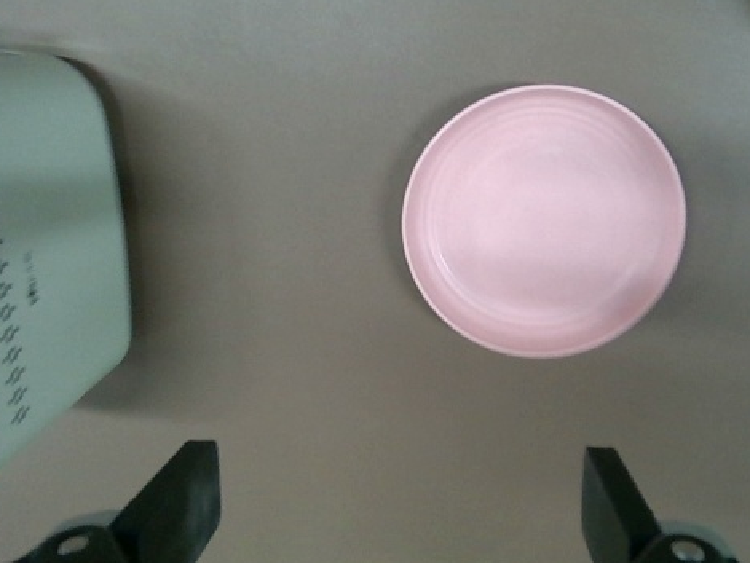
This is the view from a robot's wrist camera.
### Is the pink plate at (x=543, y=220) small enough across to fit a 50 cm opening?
Yep

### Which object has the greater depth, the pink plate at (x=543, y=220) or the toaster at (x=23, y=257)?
Looks like the pink plate.

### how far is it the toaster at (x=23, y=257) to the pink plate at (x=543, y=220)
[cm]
approx 33.5 cm

